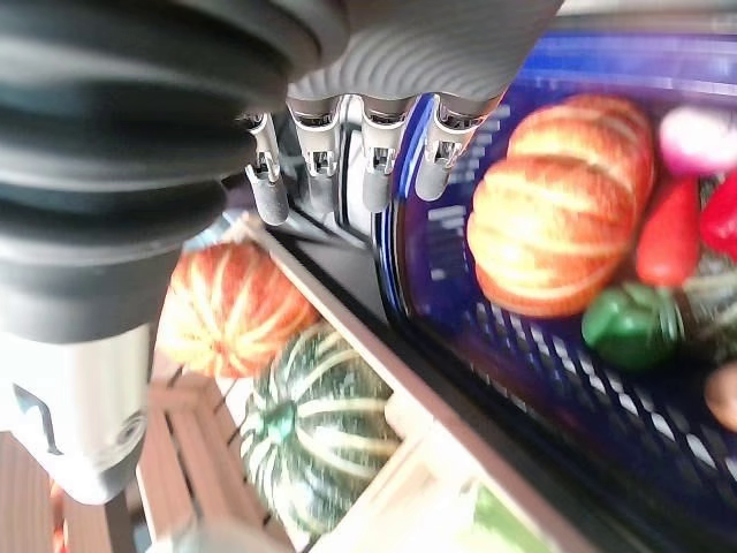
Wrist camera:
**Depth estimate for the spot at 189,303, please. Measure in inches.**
about 19.6 in

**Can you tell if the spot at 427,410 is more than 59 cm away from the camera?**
no

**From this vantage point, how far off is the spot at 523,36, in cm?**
about 7.8 cm

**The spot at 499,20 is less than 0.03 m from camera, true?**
no

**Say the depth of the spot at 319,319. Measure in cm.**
about 49.8 cm

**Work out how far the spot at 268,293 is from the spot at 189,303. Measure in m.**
about 0.108 m

